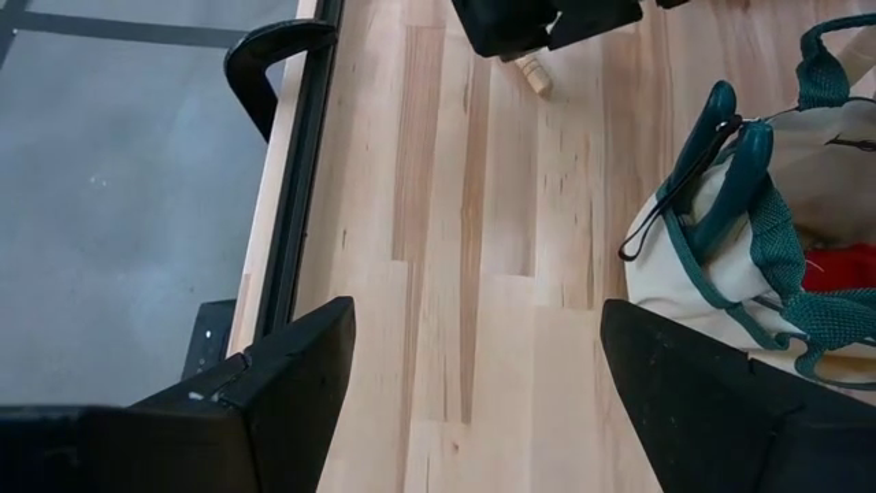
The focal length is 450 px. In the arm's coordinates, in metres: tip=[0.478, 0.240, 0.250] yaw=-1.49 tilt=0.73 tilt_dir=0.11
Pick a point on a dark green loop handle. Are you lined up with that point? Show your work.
Dark green loop handle: pixel (826, 88)
Going straight down, the gripper lands at: (465, 394)
Error right in the picture ≈ 0.182 m
Error up in the picture ≈ 0.136 m
Picture right, in the arm's axes = (cos(yaw), sin(yaw)) = (cos(-1.49), sin(-1.49)) = (0.081, -0.997)
Picture up, in the arm's axes = (-sin(yaw), cos(yaw)) = (0.997, 0.081)
Move = error right × picture right + error up × picture up = 0.182 × (0.081, -0.997) + 0.136 × (0.997, 0.081) = (0.150, -0.170) m
Goal = tip + move = (0.478, 0.240) + (0.150, -0.170) = (0.628, 0.070) m
Distance to move = √(0.150² + (-0.170)²) = 0.227 m
Lined up (within 0.02 m)? 0.227 ≥ 0.02, so no
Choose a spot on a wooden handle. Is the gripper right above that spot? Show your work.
Wooden handle: pixel (537, 76)
Going straight down, the gripper lands at: (465, 394)
Error right in the picture ≈ 0.067 m
Error up in the picture ≈ 0.263 m
Picture right, in the arm's axes = (cos(yaw), sin(yaw)) = (cos(-1.49), sin(-1.49)) = (0.081, -0.997)
Picture up, in the arm's axes = (-sin(yaw), cos(yaw)) = (0.997, 0.081)
Move = error right × picture right + error up × picture up = 0.067 × (0.081, -0.997) + 0.263 × (0.997, 0.081) = (0.268, -0.045) m
Goal = tip + move = (0.478, 0.240) + (0.268, -0.045) = (0.746, 0.195) m
Distance to move = √(0.268² + (-0.045)²) = 0.272 m
Lined up (within 0.02 m)? 0.272 ≥ 0.02, so no
